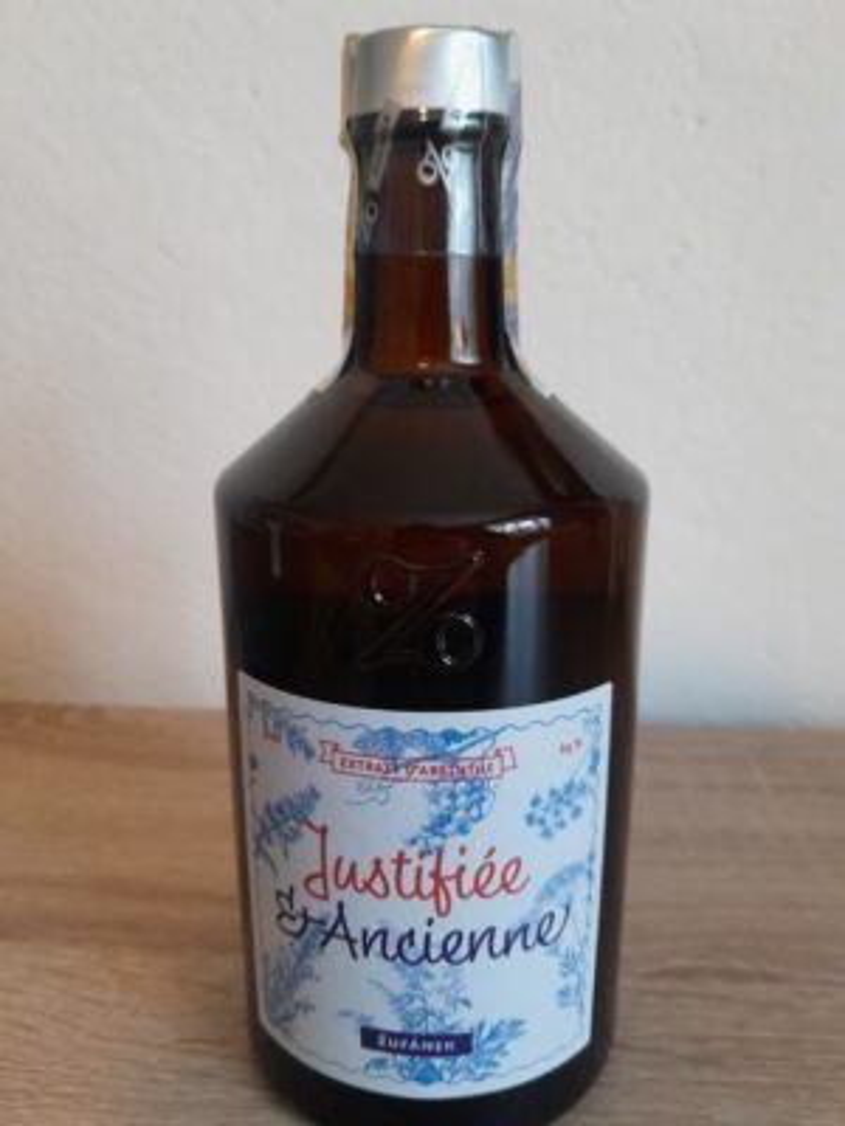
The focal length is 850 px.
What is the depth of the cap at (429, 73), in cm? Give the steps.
Edge pixels: (341, 75), (517, 68)
Physical size ≈ 3.2 cm
Size in the image = √((517 - 341)² + (75 - 68)²) = 176 px
Distance = focal length × physical size / size in the image = 850 × 3.2 / 176 = 15.5 cm
